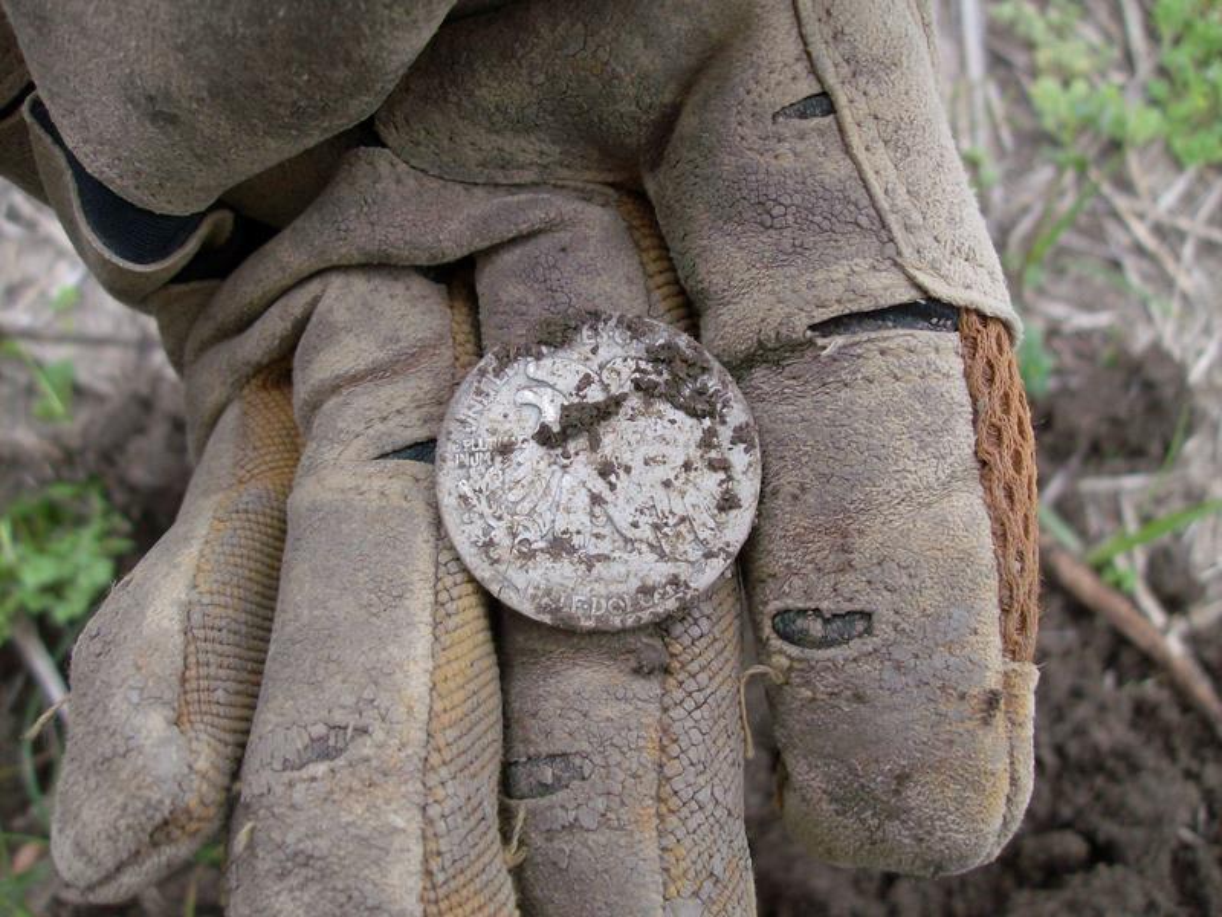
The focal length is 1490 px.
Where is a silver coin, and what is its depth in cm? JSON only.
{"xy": [599, 474], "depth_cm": 14.3}
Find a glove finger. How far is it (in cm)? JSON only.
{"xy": [885, 610], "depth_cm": 13.9}
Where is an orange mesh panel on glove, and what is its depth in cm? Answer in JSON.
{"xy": [1005, 474], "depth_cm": 14.2}
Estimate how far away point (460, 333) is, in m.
0.16
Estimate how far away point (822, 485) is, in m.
0.14
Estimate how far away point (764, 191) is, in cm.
14.8
